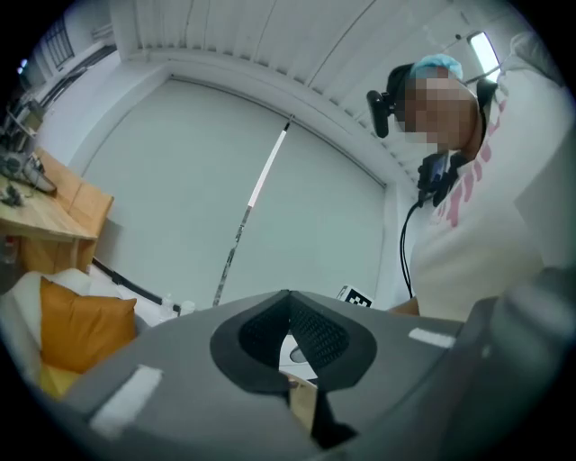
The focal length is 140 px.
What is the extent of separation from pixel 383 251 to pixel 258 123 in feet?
7.266

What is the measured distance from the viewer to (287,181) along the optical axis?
1.235m

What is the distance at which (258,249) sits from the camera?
1.040m

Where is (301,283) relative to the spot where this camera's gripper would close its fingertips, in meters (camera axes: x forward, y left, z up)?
(1.029, -0.095, -0.435)

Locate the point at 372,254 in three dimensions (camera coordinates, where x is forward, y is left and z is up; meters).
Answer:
(1.583, -1.056, -0.346)

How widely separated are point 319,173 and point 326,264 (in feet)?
3.163

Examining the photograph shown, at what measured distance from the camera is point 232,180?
103.6 cm

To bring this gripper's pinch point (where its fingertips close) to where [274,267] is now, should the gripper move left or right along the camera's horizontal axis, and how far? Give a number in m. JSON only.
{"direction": "left", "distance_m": 0.138}

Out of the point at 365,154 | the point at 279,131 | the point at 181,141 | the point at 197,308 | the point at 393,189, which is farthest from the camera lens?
the point at 393,189

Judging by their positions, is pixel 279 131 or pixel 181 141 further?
pixel 279 131

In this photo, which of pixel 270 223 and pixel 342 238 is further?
pixel 342 238

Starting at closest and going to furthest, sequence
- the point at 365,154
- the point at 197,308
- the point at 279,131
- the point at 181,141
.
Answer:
the point at 197,308 → the point at 181,141 → the point at 279,131 → the point at 365,154

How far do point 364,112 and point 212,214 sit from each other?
2.095 meters

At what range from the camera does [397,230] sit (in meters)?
1.617

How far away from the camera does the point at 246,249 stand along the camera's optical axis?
1003 mm

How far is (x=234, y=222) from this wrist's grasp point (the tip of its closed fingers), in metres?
0.994

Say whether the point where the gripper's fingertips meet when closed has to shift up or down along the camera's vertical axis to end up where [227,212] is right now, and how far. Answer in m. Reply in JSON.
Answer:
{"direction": "up", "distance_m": 0.166}

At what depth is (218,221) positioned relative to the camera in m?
0.953

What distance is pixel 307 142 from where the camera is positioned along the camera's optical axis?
1418 mm

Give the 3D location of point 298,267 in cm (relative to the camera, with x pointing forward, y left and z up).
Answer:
(114.7, -7.0, -34.9)

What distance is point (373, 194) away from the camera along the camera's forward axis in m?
1.794

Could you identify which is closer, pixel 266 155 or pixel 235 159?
pixel 235 159

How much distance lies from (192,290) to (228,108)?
1.752 metres

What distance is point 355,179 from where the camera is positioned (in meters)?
1.666

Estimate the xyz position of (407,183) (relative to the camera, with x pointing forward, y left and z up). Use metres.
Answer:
(1.876, -2.039, 0.775)

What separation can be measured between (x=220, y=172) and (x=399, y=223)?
2267mm

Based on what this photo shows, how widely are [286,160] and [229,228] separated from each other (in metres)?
0.843
